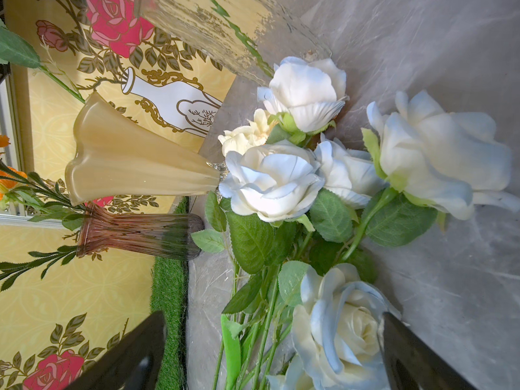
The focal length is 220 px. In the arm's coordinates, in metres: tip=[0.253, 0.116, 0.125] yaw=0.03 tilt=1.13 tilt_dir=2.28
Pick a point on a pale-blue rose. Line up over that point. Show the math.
Pale-blue rose: pixel (341, 326)
Where the gripper would land: (401, 304)
Offset right in the picture ≈ -0.020 m
Offset up in the picture ≈ -0.011 m
Picture right, in the arm's axes = (cos(yaw), sin(yaw)) = (cos(0.03), sin(0.03)) = (1.000, 0.030)
Picture up, in the arm's axes = (-sin(yaw), cos(yaw)) = (-0.030, 1.000)
Move = offset right × picture right + offset up × picture up = -0.020 × (1.000, 0.030) + (-0.011) × (-0.030, 1.000) = (-0.020, -0.012) m
New position = tip + move = (0.253, 0.116) + (-0.020, -0.012) = (0.233, 0.104) m
Length of the move = √((-0.020)² + (-0.012)²) = 0.023 m
Already lined up (within 0.02 m)? 0.023 ≥ 0.02, so no
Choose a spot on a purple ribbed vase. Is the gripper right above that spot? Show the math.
Purple ribbed vase: pixel (141, 234)
Where the gripper would land: (401, 304)
Offset right in the picture ≈ -0.423 m
Offset up in the picture ≈ 0.088 m
Picture right, in the arm's axes = (cos(yaw), sin(yaw)) = (cos(0.03), sin(0.03)) = (1.000, 0.030)
Picture up, in the arm's axes = (-sin(yaw), cos(yaw)) = (-0.030, 1.000)
Move = offset right × picture right + offset up × picture up = -0.423 × (1.000, 0.030) + 0.088 × (-0.030, 1.000) = (-0.426, 0.075) m
New position = tip + move = (0.253, 0.116) + (-0.426, 0.075) = (-0.173, 0.191) m
Length of the move = √((-0.426)² + 0.075²) = 0.433 m
Lined up (within 0.02 m)? 0.433 ≥ 0.02, so no
